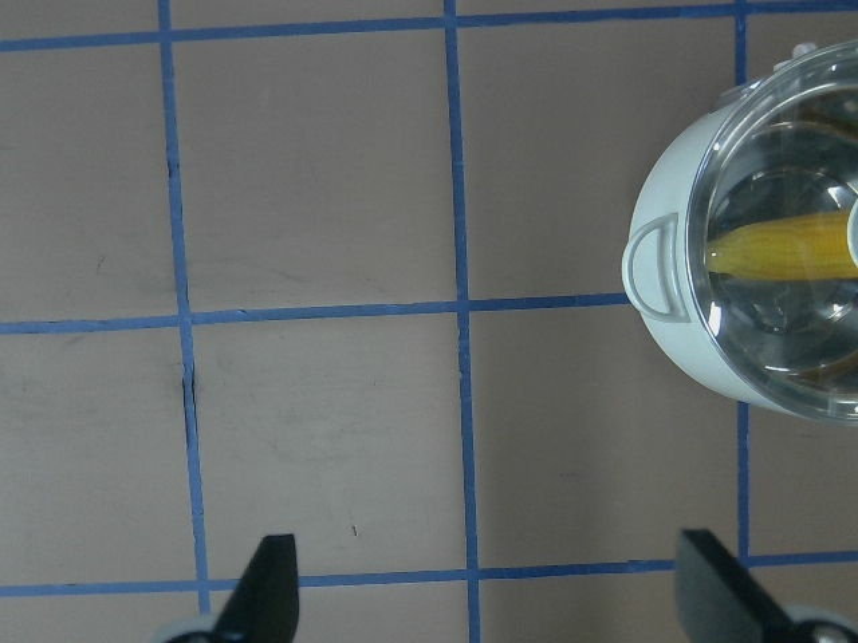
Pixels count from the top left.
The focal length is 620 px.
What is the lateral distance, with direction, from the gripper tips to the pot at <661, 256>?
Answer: 14.3 centimetres right
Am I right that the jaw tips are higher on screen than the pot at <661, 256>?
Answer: no
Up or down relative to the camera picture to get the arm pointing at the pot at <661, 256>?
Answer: up
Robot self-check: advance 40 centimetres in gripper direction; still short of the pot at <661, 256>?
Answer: no
